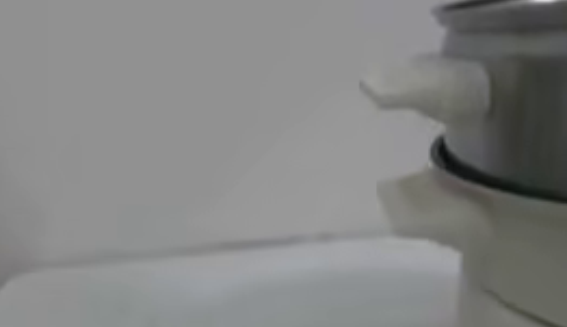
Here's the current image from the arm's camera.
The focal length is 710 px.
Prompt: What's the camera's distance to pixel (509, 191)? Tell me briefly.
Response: Around 31.5 cm.

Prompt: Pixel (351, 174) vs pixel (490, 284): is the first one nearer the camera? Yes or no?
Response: no

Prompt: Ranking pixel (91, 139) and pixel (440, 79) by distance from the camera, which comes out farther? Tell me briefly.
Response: The farther one is pixel (91, 139).

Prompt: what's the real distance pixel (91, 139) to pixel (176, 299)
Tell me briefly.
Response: Roughly 20.2 cm in a straight line.

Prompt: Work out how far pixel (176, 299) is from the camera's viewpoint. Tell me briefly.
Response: 60.7 cm, roughly.

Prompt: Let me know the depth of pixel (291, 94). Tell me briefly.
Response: About 70.3 cm from the camera.

